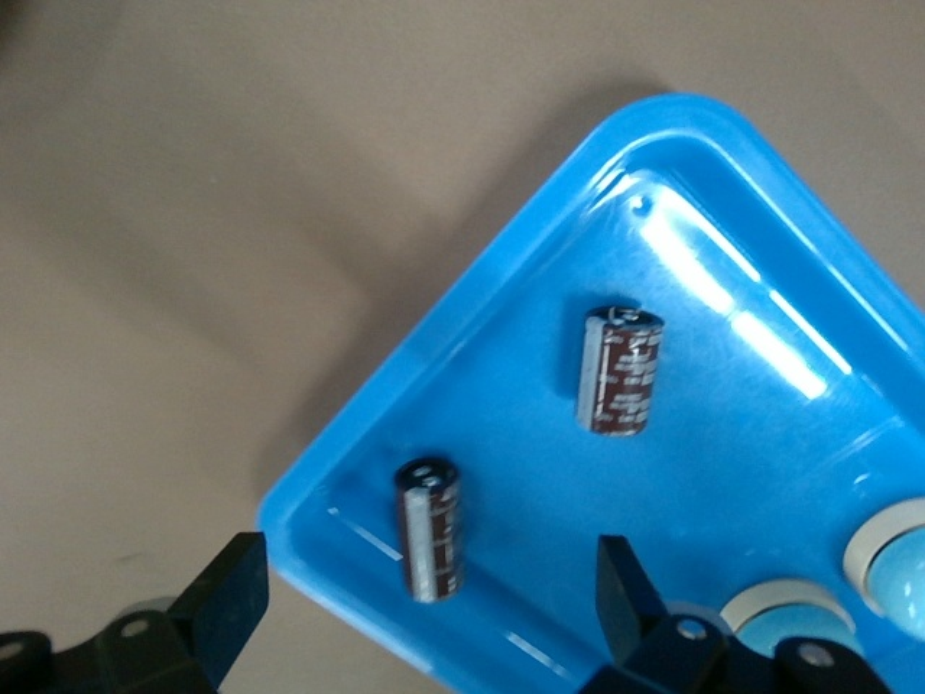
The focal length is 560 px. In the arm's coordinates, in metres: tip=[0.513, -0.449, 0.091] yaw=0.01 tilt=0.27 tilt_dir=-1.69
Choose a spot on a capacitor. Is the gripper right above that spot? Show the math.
Capacitor: at (428, 480)
Spot straight below the gripper: (451, 417)
Gap right in the image ≈ -0.009 m
Gap up in the image ≈ -0.021 m
Image right, in the arm's axes = (cos(yaw), sin(yaw)) = (cos(0.01), sin(0.01)) = (1.000, 0.010)
Image up, in the arm's axes = (-sin(yaw), cos(yaw)) = (-0.010, 1.000)
Move = gap right × image right + gap up × image up = -0.009 × (1.000, 0.010) + (-0.021) × (-0.010, 1.000) = (-0.009, -0.021) m
New position = tip + move = (0.513, -0.449) + (-0.009, -0.021) = (0.504, -0.470) m
Distance to move = √((-0.009)² + (-0.021)²) = 0.023 m
Lined up (within 0.02 m)? 0.023 ≥ 0.02, so no
